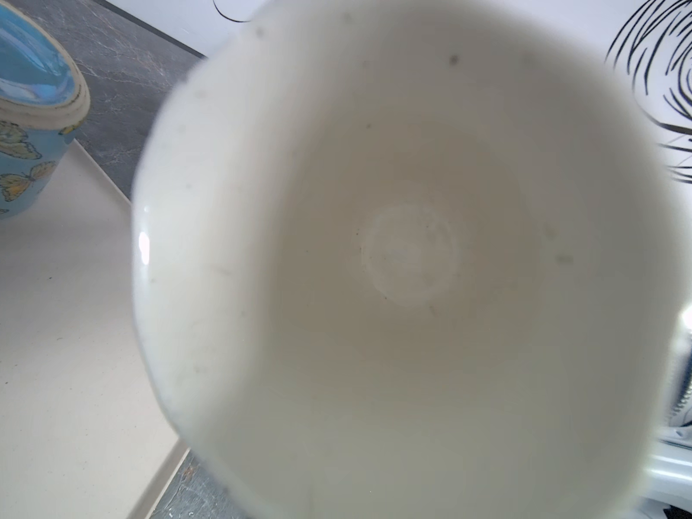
1. depth of the surface at x=73, y=75
185 millimeters
2. depth of the surface at x=94, y=371
223 millimeters
3. depth of the surface at x=76, y=316
226 millimeters
4. depth of the surface at x=26, y=160
174 millimeters
5. depth of the surface at x=148, y=45
419 millimeters
6. depth of the surface at x=150, y=95
387 millimeters
